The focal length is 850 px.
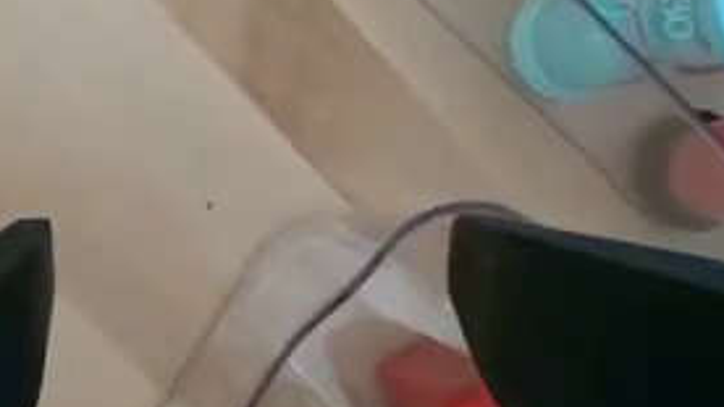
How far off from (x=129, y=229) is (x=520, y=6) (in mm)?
173

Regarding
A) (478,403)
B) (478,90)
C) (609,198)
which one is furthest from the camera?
(609,198)

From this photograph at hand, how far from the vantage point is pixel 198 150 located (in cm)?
29.5

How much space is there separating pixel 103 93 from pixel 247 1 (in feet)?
0.203

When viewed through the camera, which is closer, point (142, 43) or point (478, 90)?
point (142, 43)

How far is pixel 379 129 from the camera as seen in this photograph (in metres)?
0.323

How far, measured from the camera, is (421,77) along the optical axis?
32.8cm

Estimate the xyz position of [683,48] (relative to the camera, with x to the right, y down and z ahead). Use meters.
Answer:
(0.093, -0.047, 0.272)

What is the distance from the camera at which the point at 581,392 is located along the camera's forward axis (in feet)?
0.288

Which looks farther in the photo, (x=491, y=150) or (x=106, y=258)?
(x=491, y=150)

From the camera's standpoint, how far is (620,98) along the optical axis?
0.363 m

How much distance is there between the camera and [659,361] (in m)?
0.076

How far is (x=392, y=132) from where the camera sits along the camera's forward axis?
32.5cm

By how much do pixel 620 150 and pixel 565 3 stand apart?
2.85 inches

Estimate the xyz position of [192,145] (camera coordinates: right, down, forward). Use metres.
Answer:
(-0.059, -0.020, 0.294)

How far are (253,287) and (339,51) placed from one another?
3.59 inches

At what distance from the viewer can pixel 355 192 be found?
12.60 inches

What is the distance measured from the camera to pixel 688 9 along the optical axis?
262 millimetres

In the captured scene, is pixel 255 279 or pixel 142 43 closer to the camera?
pixel 142 43

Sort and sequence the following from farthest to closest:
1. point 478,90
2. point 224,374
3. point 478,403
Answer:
point 478,90
point 224,374
point 478,403

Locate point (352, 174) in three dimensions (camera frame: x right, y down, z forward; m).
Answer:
(-0.004, -0.011, 0.319)

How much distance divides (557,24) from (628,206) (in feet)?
0.280

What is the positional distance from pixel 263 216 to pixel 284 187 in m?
0.013
